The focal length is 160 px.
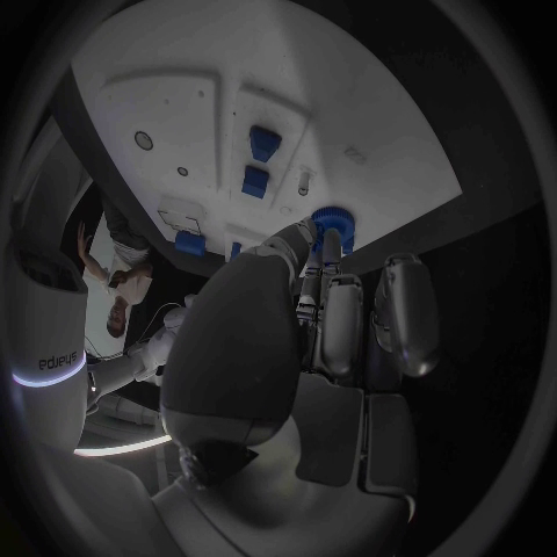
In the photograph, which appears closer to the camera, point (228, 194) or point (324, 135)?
point (324, 135)

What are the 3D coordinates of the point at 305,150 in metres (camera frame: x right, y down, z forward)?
(0.021, -0.086, 0.114)

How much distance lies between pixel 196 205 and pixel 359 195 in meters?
0.21

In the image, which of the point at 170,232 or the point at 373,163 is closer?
the point at 373,163

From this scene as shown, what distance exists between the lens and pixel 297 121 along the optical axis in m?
0.09

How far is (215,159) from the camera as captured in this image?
0.406 ft

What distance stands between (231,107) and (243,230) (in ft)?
0.54

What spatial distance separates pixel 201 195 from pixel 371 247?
9.98 inches

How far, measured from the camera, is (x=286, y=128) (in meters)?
0.09

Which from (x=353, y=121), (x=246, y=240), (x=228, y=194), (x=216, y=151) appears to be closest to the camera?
(x=353, y=121)

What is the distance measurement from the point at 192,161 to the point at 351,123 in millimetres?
143

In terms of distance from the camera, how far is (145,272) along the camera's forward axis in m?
1.34

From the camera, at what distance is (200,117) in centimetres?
8.6

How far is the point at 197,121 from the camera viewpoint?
3.49 inches

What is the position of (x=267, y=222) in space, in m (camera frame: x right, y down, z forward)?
(-0.019, -0.064, 0.216)

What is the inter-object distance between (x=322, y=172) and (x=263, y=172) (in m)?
0.05

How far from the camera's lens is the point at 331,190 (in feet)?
0.48

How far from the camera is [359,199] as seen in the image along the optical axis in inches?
5.71

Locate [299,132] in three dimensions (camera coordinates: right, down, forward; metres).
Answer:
(0.014, -0.084, 0.094)

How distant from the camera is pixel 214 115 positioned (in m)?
0.09

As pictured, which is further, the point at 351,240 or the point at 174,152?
the point at 351,240

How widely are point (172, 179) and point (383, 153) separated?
218 mm

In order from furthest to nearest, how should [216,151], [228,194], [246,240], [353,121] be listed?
[246,240]
[228,194]
[216,151]
[353,121]
